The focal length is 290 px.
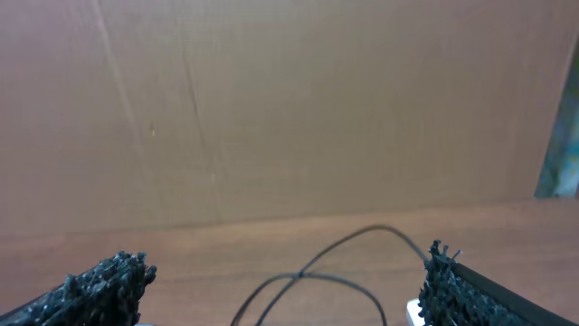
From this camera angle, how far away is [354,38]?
50.9 cm

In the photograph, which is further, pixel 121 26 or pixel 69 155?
pixel 69 155

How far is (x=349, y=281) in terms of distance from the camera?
0.464 meters

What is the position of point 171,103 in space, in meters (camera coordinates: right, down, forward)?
(-0.225, -0.113, 0.571)

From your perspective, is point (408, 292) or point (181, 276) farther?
point (181, 276)

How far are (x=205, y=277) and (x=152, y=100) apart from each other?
348mm

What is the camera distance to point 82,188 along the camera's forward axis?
0.655 metres

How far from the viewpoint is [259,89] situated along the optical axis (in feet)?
1.812

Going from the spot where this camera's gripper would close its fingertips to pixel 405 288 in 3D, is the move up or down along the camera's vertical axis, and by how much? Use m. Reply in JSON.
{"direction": "down", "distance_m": 0.156}

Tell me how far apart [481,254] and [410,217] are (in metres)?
0.140

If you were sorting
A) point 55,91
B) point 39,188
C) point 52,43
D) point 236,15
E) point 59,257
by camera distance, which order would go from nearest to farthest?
1. point 236,15
2. point 52,43
3. point 55,91
4. point 59,257
5. point 39,188

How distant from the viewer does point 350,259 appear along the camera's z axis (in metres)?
0.509

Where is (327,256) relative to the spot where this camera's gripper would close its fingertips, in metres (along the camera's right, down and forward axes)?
(0.074, 0.134, 0.428)

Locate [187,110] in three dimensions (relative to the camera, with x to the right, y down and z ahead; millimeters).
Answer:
(-194, -99, 575)

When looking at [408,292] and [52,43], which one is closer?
[408,292]

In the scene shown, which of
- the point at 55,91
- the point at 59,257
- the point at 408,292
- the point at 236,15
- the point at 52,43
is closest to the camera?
the point at 408,292

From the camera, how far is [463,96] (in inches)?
21.14

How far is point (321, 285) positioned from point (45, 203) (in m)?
0.658

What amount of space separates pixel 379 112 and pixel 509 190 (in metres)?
0.328

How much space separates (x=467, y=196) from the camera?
24.11 inches

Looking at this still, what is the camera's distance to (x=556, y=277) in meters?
0.423

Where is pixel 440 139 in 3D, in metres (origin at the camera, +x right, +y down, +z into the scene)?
(0.299, -0.042, 0.571)

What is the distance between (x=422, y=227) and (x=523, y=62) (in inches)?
13.40

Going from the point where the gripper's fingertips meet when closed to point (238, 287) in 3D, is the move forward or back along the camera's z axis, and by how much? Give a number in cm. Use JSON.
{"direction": "forward", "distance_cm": 38.7}

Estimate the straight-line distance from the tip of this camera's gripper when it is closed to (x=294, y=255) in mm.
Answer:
462

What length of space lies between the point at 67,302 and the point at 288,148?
1.759ft

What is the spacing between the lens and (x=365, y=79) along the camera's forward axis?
53.5cm
